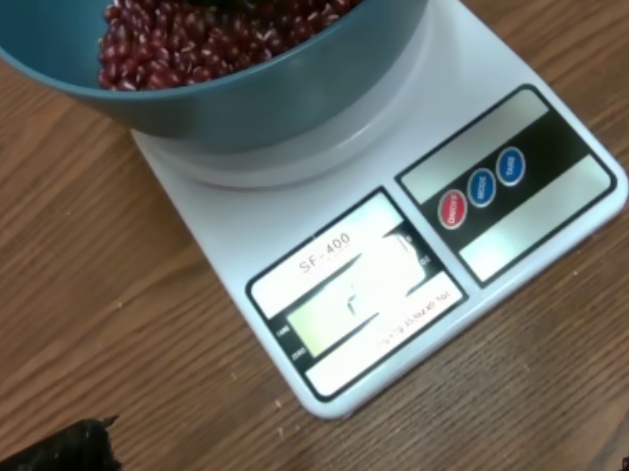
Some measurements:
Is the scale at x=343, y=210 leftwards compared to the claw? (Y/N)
Y

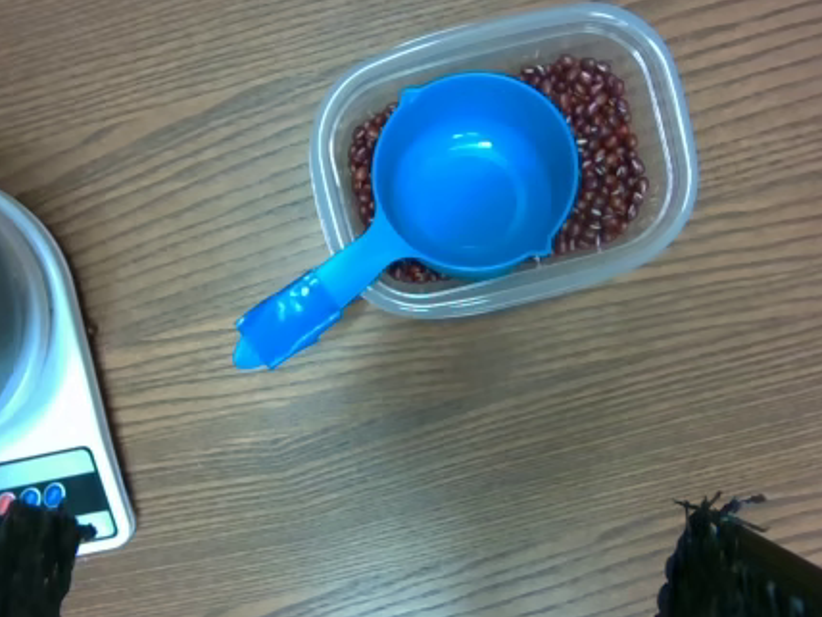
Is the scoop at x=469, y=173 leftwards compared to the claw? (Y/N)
N

